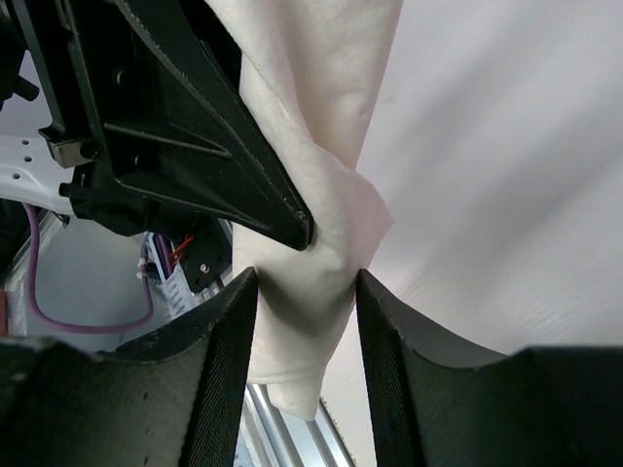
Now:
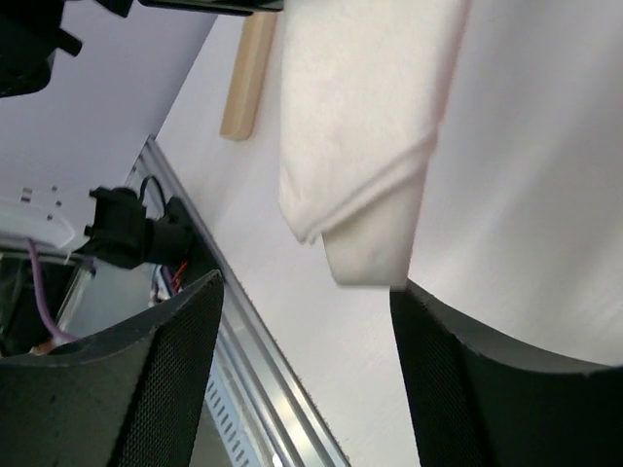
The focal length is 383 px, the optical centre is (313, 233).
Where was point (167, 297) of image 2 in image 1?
[160, 270]
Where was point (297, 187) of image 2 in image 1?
moved
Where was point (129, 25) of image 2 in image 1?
out of view
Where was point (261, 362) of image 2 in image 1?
hidden
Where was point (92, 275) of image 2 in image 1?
[64, 225]
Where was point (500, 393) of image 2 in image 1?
on the gripper
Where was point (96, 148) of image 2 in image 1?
hidden
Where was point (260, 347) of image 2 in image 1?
hidden
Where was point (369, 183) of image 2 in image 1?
moved
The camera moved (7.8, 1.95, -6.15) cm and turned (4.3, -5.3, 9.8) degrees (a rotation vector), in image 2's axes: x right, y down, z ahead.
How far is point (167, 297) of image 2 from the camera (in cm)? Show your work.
In image 1: (160, 270)
Lens distortion: small
With the camera's turn undone = (160, 270) rotated by (-4.3, 5.3, -9.8) degrees = (209, 320)
Parallax in x = 209 - 167 = 42 px
Pixels from centre = 209 - 313 = -104 px
Depth = (focal length * move right - pixels from centre * move ahead) / parallax = (383 * 7.8 - (-104) * (-6.15)) / 42 = (2987.4 - 639.6) / 42 = 2347.8 / 42 = 55.9 cm
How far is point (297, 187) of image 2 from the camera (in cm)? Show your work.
In image 1: it moved, so can't triangulate
Depth ~ 10.8 cm
